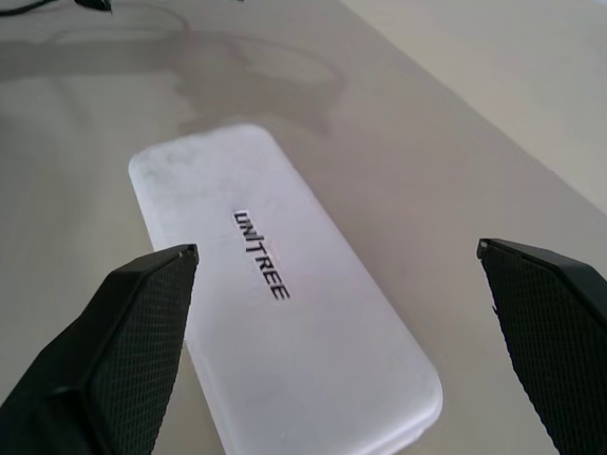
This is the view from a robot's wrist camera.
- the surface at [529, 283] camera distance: 80 millimetres
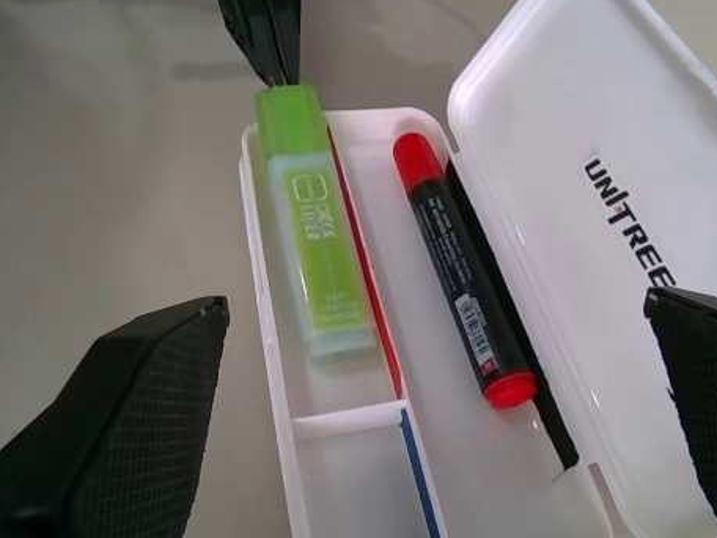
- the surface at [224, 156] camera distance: 271 millimetres
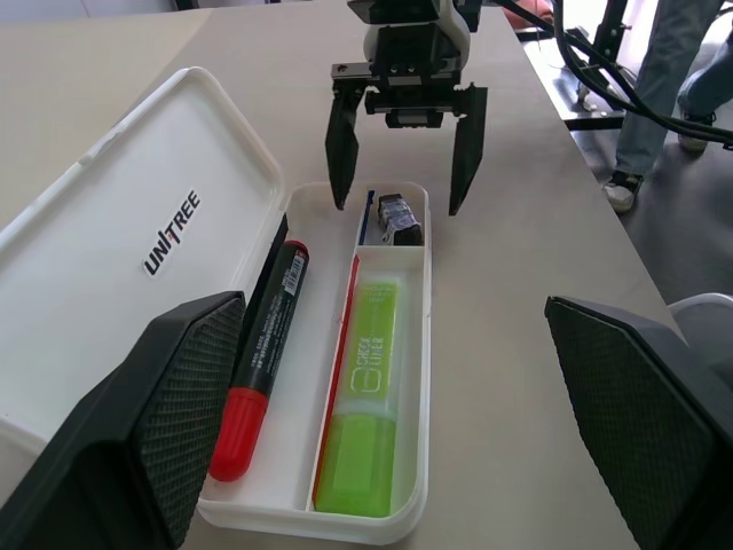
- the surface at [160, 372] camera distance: 65 millimetres
